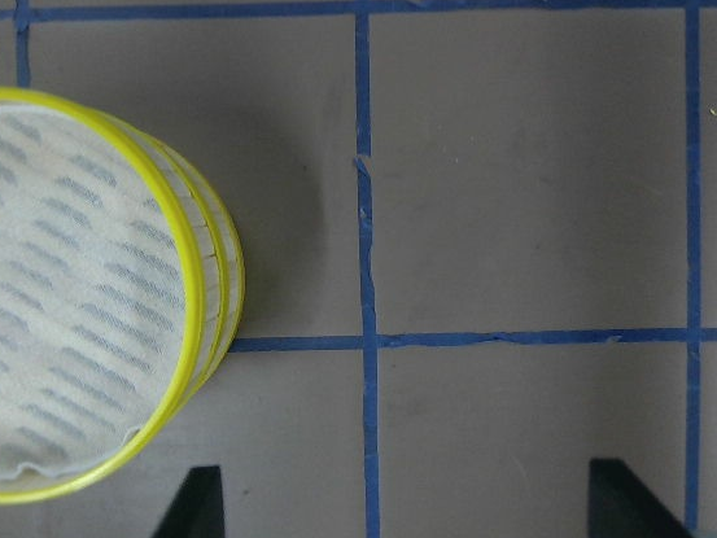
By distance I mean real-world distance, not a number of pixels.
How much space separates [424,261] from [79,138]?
0.779 ft

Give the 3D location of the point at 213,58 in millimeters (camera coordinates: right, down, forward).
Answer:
(-103, -149, 425)

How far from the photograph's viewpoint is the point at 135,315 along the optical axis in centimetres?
34.9

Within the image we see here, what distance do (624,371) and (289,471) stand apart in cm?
25.7

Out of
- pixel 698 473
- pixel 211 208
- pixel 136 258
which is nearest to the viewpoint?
pixel 136 258

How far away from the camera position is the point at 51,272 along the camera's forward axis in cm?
34.9

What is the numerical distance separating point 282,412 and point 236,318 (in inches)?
3.18

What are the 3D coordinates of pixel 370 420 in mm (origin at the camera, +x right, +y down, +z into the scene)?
(9, 112, 445)

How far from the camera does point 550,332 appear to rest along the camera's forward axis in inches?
17.37

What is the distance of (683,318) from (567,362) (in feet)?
0.298

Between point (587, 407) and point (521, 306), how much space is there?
90mm

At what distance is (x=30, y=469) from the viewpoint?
0.346 metres

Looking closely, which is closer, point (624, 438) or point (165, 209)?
point (165, 209)

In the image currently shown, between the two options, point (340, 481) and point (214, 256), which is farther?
point (340, 481)

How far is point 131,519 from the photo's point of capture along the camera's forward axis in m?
0.450

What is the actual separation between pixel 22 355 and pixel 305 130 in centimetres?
23.1

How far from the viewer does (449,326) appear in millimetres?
440

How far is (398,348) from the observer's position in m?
0.441

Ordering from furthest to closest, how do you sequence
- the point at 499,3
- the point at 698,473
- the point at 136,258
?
the point at 698,473 > the point at 499,3 > the point at 136,258

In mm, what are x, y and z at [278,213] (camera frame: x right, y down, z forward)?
(-58, -40, 433)

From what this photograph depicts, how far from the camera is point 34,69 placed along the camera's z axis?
425mm

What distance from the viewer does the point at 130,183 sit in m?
0.343

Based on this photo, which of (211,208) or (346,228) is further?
(346,228)
